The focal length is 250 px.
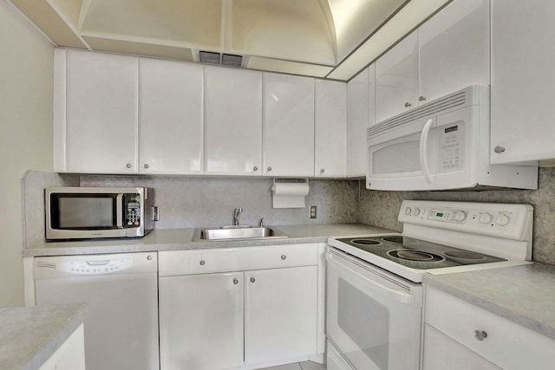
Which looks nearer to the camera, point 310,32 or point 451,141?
point 451,141

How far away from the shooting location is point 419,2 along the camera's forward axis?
1.23m

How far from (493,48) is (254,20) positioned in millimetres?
1346

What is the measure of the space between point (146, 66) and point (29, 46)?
1.90 feet

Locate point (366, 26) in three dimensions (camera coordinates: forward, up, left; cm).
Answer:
(149, 94, -52)

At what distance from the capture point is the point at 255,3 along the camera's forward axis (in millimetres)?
1702

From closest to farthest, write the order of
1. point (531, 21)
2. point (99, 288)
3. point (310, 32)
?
1. point (531, 21)
2. point (99, 288)
3. point (310, 32)

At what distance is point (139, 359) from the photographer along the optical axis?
4.86 feet

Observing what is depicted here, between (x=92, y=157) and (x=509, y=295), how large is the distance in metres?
2.19

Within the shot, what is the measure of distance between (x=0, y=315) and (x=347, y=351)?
1.51m

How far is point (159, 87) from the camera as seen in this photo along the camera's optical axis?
1.75 meters

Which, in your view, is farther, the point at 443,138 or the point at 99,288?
the point at 99,288

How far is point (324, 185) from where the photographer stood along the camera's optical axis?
2.41m

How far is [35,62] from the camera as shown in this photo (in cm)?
144

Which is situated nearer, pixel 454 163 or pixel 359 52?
pixel 454 163

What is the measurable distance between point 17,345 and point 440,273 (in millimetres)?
1246

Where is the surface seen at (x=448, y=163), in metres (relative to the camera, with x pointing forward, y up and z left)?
(1.17, 0.10, -0.79)

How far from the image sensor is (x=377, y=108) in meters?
1.73

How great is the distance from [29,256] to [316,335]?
5.85ft

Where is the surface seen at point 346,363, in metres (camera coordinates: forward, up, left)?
(1.47, -1.03, -0.40)

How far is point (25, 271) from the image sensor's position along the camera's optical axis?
1.37 metres

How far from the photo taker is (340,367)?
1.52 meters

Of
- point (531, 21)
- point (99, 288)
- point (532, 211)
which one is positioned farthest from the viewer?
point (99, 288)
